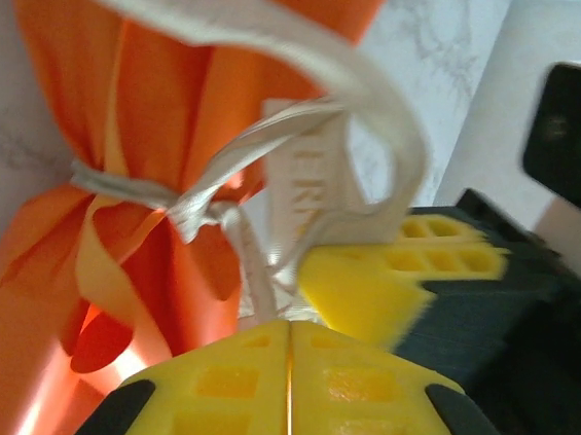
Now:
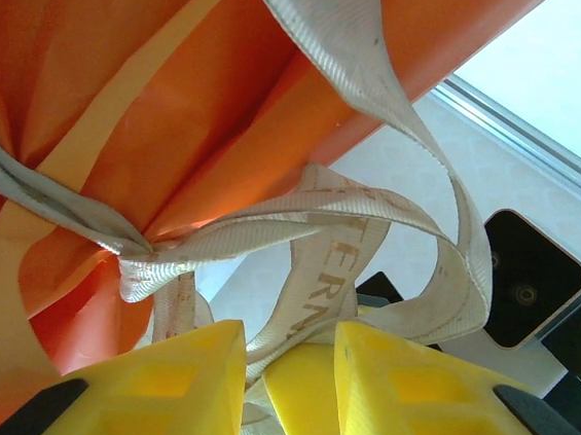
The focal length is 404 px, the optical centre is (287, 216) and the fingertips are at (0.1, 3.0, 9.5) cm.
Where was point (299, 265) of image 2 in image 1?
[272, 179]
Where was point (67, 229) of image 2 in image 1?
[131, 202]
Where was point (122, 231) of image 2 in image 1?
[161, 194]
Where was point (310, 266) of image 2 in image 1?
[281, 177]
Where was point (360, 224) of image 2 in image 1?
[314, 131]
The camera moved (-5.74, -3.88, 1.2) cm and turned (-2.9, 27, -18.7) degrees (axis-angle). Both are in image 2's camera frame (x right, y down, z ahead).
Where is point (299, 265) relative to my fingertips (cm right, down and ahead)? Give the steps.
Match in image 1: (272, 179)
Lens distortion: small
With the camera's turn undone = (272, 179) rotated by (2.9, -27, 18.7) degrees = (84, 114)
Disparity in x = 84 - 299 = -215 px
Pixels from centre = 84 - 287 = -203 px
Depth = (focal length * move right - pixels from centre * move ahead) / disparity = (404 * (-5.74) - (-203) * 1.2) / (-215) = (-2318.96 - (-243.6)) / (-215) = -2075.36 / (-215) = 9.7 cm
Right of the camera = (x - centre x) * depth / focal length = (299 - 287) * 9.7 / 404 = 0.3 cm
Down from the camera = (y - centre y) * depth / focal length = (265 - 216) * 9.7 / 404 = 1.2 cm
Offset = (right, down, depth) - fingertips = (0.3, 1.2, 9.7) - (0.1, 3.0, 9.5) = (0.2, -1.8, 0.2) cm
Is that point where the fingertips would close? maybe
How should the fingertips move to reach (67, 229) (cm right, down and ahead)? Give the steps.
Match in image 1: (131, 202)
Lens distortion: small
With the camera's turn undone = (131, 202) rotated by (2.9, -27, 18.7) degrees = (-136, 64)
Disparity in x = -136 - 67 = -203 px
Pixels from centre = -136 - 287 = -423 px
Depth = (focal length * move right - pixels from centre * move ahead) / disparity = (404 * (-5.74) - (-423) * 1.2) / (-203) = (-2318.96 - (-507.6)) / (-203) = -1811.36 / (-203) = 8.9 cm
Right of the camera = (x - centre x) * depth / focal length = (67 - 287) * 8.9 / 404 = -4.8 cm
Down from the camera = (y - centre y) * depth / focal length = (229 - 216) * 8.9 / 404 = 0.3 cm
Offset = (right, down, depth) - fingertips = (-4.8, 0.3, 8.9) - (0.1, 3.0, 9.5) = (-4.9, -2.7, -0.6) cm
Is that point where the fingertips would close? no
